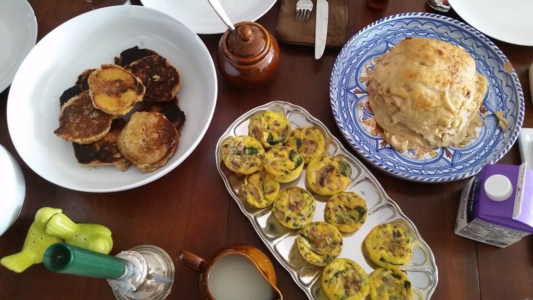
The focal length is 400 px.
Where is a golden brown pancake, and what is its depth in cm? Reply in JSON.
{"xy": [83, 121], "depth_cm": 58.9}
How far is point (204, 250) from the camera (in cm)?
58.5
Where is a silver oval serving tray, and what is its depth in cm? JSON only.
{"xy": [352, 240], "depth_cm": 56.8}
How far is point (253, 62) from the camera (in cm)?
60.0
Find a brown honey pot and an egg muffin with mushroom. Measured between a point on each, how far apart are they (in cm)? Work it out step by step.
Brown honey pot: pixel (248, 55), depth: about 59.3 cm
Egg muffin with mushroom: pixel (389, 245), depth: about 54.8 cm
Difference in the image plane: about 33.7 cm
Depth difference = 59.3 - 54.8 = 4.5 cm
Straight-line distance = sqrt(difference in the image plane^2 + depth difference^2) = sqrt(33.7^2 + 4.5^2) = 34.0 cm
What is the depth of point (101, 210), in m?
0.610
